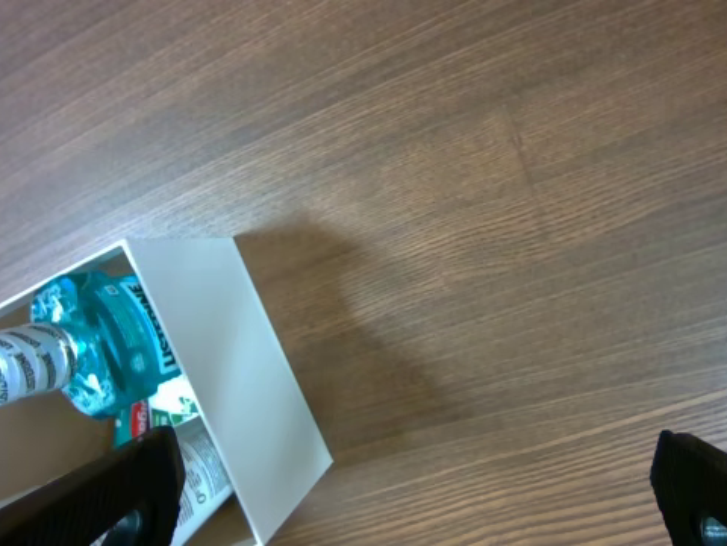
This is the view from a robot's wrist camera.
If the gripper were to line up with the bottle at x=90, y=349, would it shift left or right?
From the hand's current position, the bottle at x=90, y=349 is to the left.

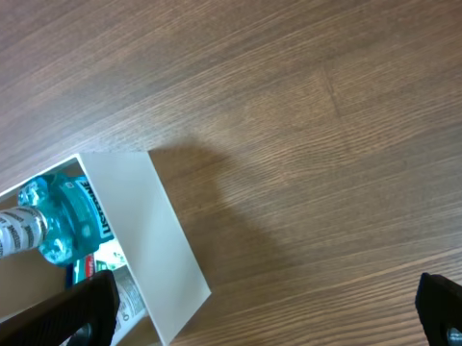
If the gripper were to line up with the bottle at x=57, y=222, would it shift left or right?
From the hand's current position, the bottle at x=57, y=222 is to the left.

